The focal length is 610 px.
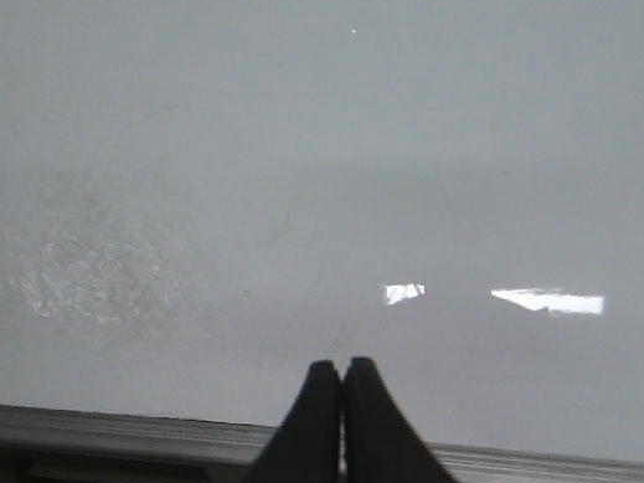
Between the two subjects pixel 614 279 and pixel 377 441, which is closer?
pixel 377 441

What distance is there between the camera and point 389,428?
8.7cm

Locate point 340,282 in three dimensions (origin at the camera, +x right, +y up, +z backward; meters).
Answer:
(0.009, -0.020, -0.296)

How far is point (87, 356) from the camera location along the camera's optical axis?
1.090 feet

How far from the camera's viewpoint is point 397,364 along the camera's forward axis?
28.9 centimetres

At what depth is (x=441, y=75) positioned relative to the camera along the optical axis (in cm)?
28.1

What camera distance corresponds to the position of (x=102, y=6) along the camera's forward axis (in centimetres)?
32.2

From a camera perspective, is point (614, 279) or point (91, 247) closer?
point (614, 279)

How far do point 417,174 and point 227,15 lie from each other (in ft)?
0.41

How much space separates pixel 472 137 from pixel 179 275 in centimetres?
16.2

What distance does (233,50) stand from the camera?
1.005 ft

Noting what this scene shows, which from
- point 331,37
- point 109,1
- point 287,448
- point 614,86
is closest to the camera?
point 287,448

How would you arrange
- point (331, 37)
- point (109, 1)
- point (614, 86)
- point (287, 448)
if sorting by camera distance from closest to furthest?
point (287, 448) < point (614, 86) < point (331, 37) < point (109, 1)

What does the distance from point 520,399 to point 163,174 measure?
0.681ft

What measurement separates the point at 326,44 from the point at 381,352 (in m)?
0.15

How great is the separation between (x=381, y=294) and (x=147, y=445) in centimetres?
14.5

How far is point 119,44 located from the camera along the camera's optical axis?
1.054 feet

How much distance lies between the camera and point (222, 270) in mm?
312

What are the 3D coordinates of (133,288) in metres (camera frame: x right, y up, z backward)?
(-0.099, -0.025, -0.325)

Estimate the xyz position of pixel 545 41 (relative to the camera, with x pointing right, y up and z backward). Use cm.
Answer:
(10.0, 8.9, -26.9)

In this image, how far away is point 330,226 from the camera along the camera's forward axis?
29.7 centimetres

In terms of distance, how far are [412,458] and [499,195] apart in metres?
0.21

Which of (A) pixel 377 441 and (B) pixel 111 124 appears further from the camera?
(B) pixel 111 124
